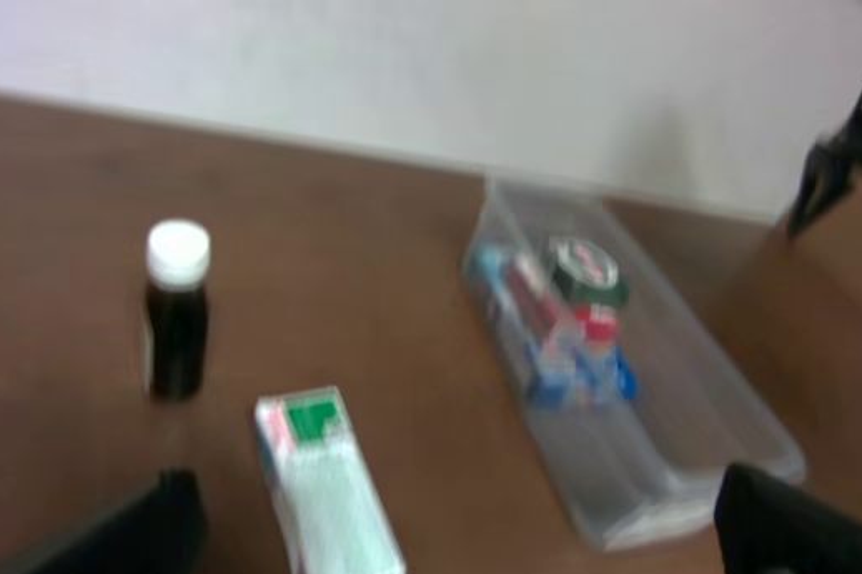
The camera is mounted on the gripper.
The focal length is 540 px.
After turning this image 90 degrees to the right, is the white cap at (178,240) in the top or bottom half?
Answer: top
Facing the same way as the lens, would the container at (639,450) be off to your left or right?
Answer: right
If x were measured leftward from the right edge, which of the white cap at (178,240) and the image centre would have the higher x, the object or the centre?
Answer: the object
